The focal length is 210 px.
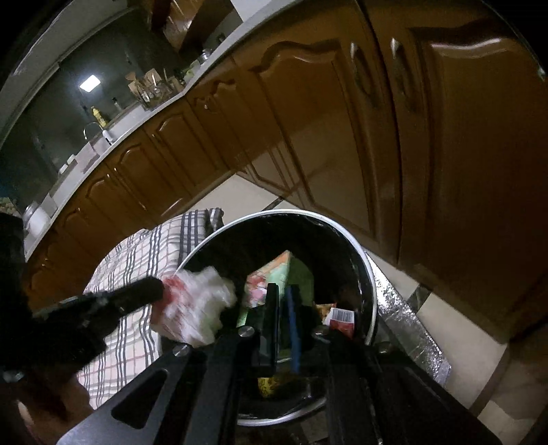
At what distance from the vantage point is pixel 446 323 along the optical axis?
43.2 centimetres

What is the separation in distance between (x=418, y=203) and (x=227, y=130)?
942 millimetres

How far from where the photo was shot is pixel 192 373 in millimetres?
61

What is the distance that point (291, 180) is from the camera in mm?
813

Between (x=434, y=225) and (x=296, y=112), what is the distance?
1.378 feet

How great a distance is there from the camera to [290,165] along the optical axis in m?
0.721

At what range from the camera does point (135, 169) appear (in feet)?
3.760

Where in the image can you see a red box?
[341, 319]

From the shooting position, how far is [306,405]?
0.304ft

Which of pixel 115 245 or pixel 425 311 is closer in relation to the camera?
pixel 425 311

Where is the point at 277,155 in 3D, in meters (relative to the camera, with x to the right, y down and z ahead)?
(-0.003, -0.296, 0.745)

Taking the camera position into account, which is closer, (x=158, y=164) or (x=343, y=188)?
(x=343, y=188)

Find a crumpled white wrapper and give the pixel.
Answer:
(195, 304)

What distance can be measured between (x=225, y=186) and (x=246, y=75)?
3.475 ft

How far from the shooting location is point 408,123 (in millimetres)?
255

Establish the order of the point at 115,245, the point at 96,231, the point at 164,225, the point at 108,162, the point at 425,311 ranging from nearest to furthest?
the point at 164,225 < the point at 425,311 < the point at 108,162 < the point at 96,231 < the point at 115,245

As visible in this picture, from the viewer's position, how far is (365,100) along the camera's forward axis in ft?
0.947

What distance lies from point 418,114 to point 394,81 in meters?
0.062

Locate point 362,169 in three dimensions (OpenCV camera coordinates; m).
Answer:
(0.192, -0.149, 0.437)
